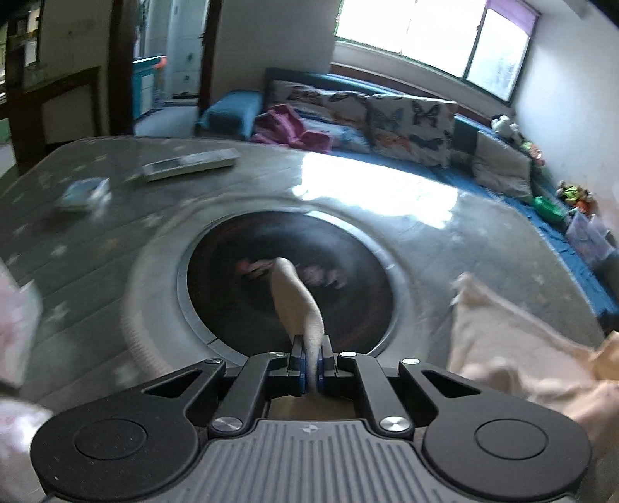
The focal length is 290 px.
The camera's distance to the quilted grey table seen at (445, 217) is greater than its distance to the remote control seen at (190, 165) by 2.5 inches.
In the comparison between the cream garment seen at (499, 348) and the surface at (438, 207), the closer to the camera is the cream garment seen at (499, 348).
Looking through the camera, the small blue packet seen at (83, 192) is about 12.0 inches away.
Measured from the camera, the black round cooktop seen at (241, 303) is 10.5 inches away.
In this image, the depth of the surface at (204, 129) is roughly 40.5 inches.
The segment joining the surface at (460, 71) and the cream garment seen at (499, 348) has a length of 119.5 inches.
The direct distance between the quilted grey table seen at (445, 217) and the black round cooktop seen at (241, 303) works out to 15.1 inches.
